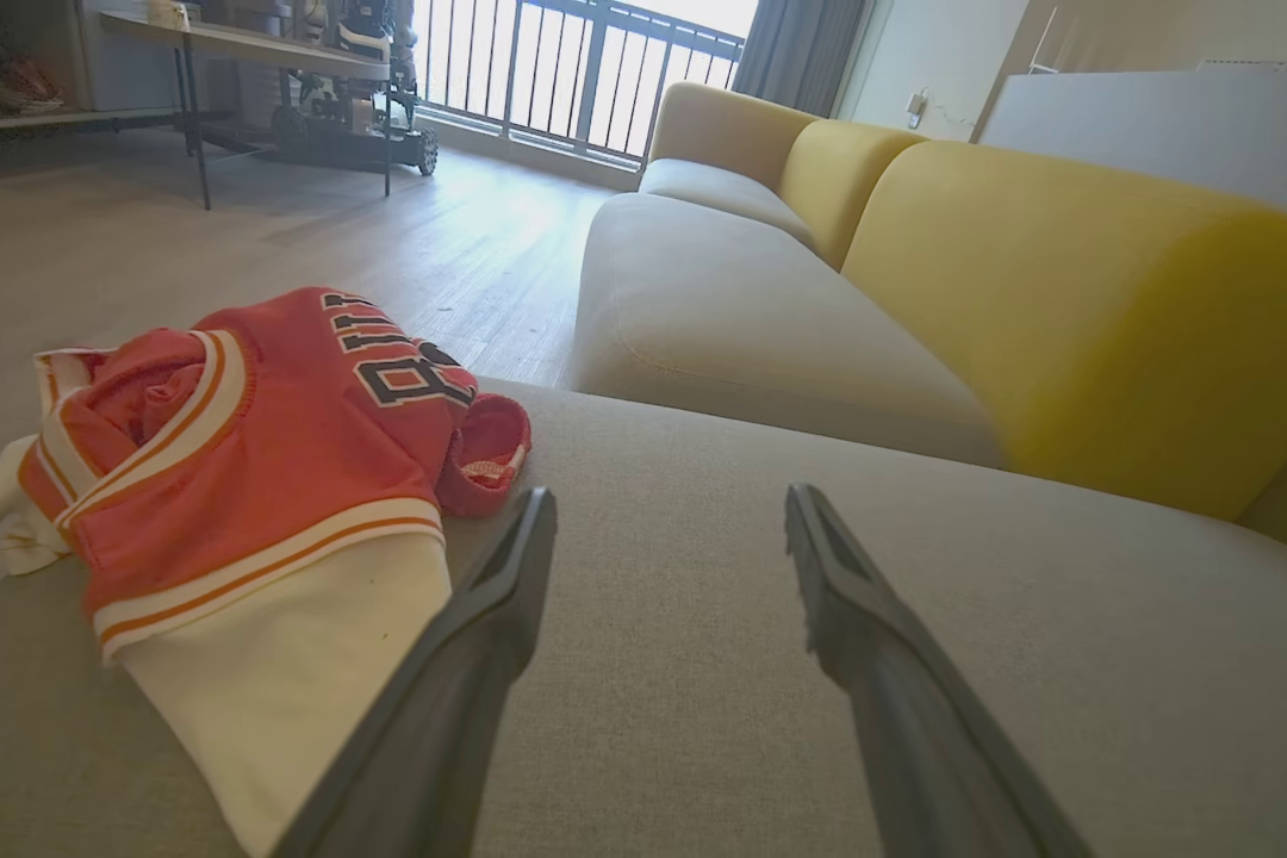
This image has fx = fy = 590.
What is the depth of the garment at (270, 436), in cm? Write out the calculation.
Physical size ≈ 18.9 cm
Endpoints: (111, 662), (366, 302)
Size in pixels = √((366 − 111)² + (662 − 302)²) = 441 px
Distance = focal length × physical size ÷ size in pixels = 590 × 18.9 ÷ 441 = 25.3 cm
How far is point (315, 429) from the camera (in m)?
0.275
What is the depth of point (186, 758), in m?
0.197
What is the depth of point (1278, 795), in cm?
27.1
